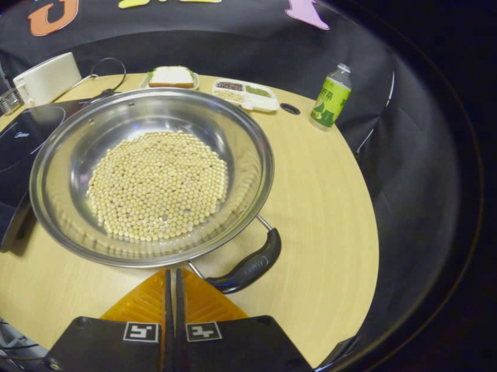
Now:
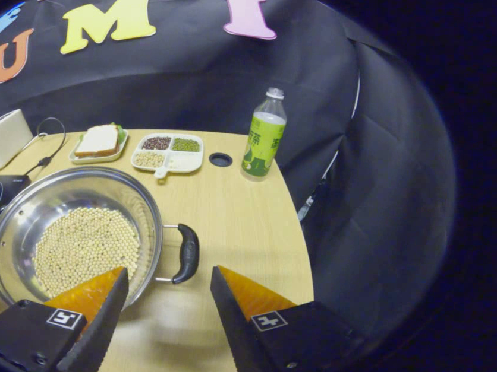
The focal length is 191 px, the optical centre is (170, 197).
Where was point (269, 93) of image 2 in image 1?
[339, 66]
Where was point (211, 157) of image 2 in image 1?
[282, 105]
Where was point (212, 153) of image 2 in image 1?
[281, 102]
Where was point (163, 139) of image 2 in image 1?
[234, 84]
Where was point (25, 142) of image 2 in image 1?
[74, 81]
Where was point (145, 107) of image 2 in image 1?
[208, 59]
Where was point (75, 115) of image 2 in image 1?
[131, 61]
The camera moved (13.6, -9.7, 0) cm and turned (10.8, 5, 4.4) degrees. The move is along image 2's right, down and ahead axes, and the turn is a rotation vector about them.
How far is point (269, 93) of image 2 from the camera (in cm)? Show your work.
Same point in image 1: (339, 66)
Lens distortion: too large to triangulate
Depth ≈ 24.6 cm
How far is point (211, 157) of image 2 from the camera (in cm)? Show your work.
Same point in image 1: (282, 105)
Lens distortion: too large to triangulate
Depth ≈ 44.1 cm
